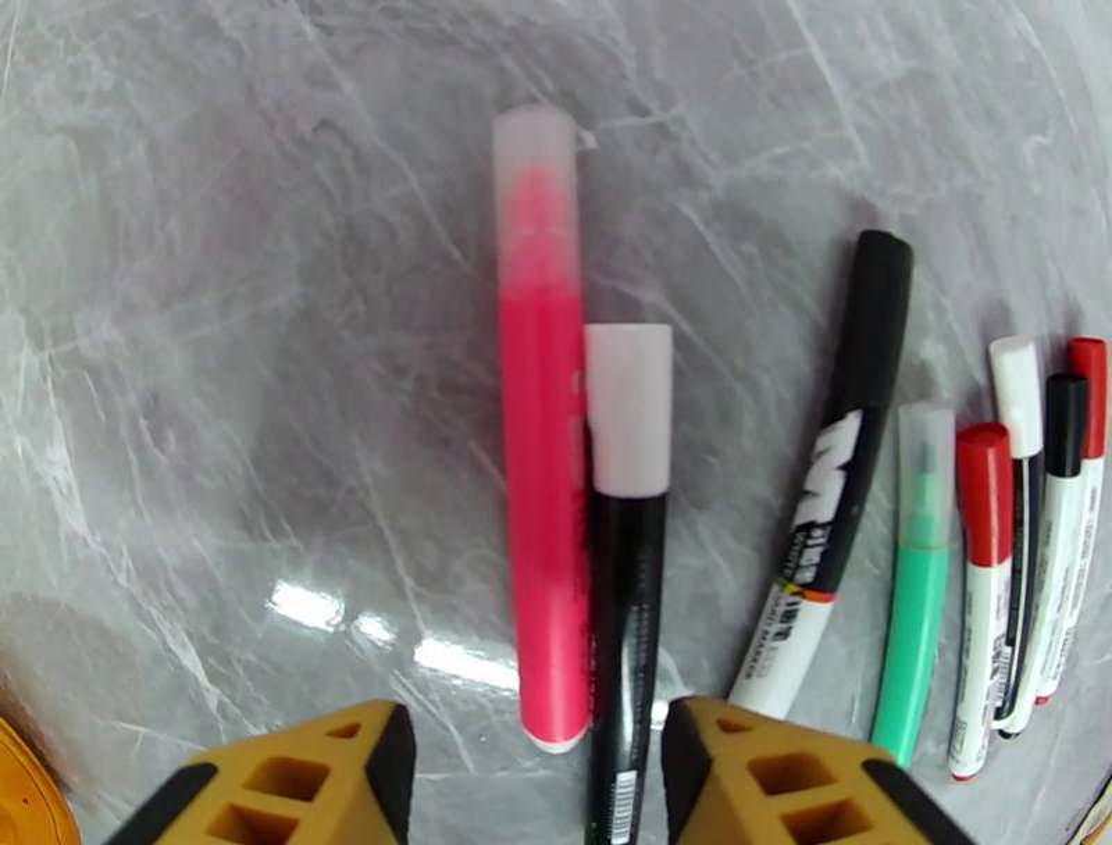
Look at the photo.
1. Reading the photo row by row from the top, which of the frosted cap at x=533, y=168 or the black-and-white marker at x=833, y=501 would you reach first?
the frosted cap
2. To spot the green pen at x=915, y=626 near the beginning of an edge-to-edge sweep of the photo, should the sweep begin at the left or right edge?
right
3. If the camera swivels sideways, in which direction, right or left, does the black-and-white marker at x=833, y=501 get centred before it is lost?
right
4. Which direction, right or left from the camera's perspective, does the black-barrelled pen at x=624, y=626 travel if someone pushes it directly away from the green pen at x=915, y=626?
left
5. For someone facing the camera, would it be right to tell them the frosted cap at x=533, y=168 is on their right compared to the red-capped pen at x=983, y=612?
yes
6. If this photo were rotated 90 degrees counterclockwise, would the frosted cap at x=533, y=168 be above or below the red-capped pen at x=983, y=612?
below
